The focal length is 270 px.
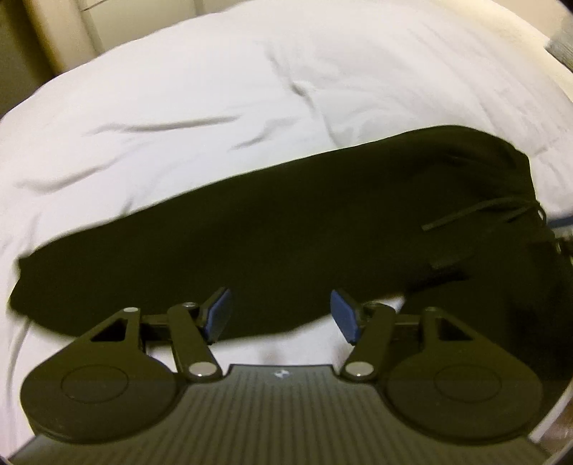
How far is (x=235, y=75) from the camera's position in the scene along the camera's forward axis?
488mm

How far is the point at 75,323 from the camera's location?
0.868 feet

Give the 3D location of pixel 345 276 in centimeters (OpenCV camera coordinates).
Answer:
(6.0, 4.3, 26.9)

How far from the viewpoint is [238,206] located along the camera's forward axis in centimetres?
30.1

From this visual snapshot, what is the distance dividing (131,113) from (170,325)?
1.861 ft

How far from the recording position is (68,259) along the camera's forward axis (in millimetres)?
288

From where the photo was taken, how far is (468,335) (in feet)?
0.229

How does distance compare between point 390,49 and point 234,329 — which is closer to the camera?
point 234,329

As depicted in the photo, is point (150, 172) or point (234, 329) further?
point (150, 172)

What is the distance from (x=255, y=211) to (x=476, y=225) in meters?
0.279

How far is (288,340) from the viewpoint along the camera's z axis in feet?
0.833

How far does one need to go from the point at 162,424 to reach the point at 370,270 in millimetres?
255

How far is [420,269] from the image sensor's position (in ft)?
0.874

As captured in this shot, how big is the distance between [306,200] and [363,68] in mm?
316

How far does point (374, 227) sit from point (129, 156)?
0.433 metres

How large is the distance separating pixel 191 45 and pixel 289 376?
788mm

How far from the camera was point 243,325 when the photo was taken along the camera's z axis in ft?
0.854

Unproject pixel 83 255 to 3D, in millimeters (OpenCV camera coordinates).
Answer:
(-279, 29, 291)

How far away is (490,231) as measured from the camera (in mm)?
278

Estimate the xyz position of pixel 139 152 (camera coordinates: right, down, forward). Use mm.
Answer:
(-270, -151, 425)

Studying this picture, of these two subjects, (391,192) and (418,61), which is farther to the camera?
(418,61)
